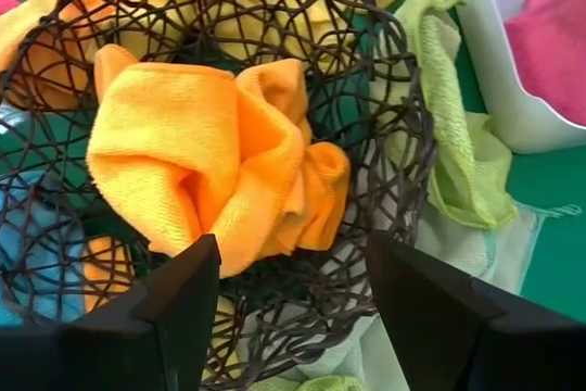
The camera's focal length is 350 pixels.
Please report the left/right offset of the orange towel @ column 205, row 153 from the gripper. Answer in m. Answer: 0.040 m left, roughly.
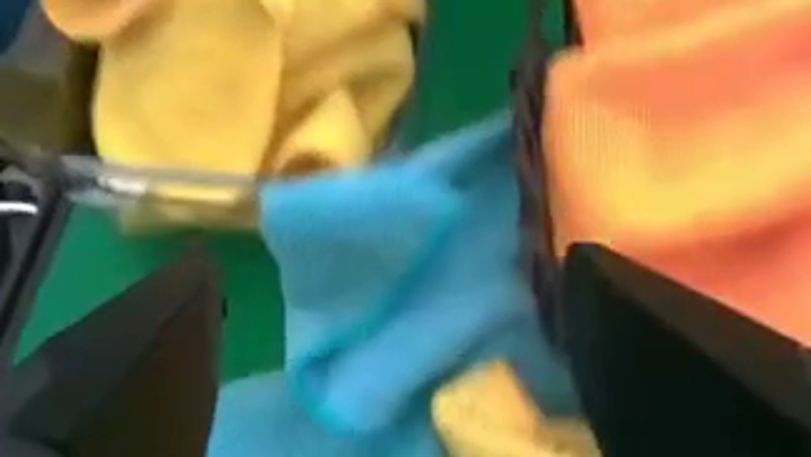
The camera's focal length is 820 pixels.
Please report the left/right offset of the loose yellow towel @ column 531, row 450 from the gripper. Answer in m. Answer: 0.050 m right, roughly.
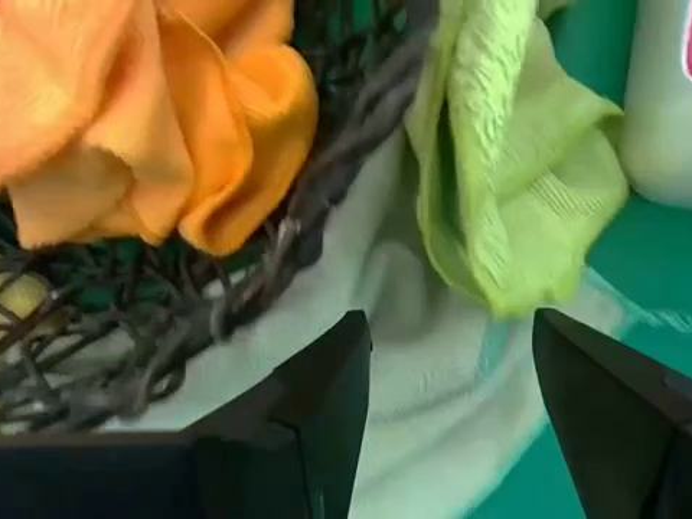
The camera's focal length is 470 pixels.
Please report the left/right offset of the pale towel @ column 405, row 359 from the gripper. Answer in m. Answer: 0.010 m left, roughly.
